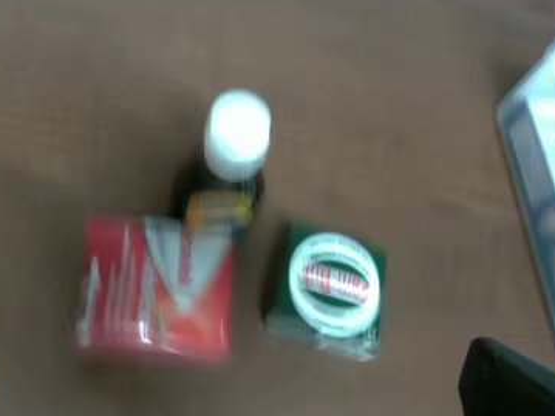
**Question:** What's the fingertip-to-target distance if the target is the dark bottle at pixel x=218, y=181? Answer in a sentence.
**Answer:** The straight-line distance between the gripper tips and the dark bottle at pixel x=218, y=181 is 17.0 cm.

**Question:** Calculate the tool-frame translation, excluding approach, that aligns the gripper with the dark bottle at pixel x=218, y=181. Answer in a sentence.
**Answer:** The in-plane displacement from the gripper axis to the dark bottle at pixel x=218, y=181 amounts to 0.4 cm to the right and 3.9 cm down.

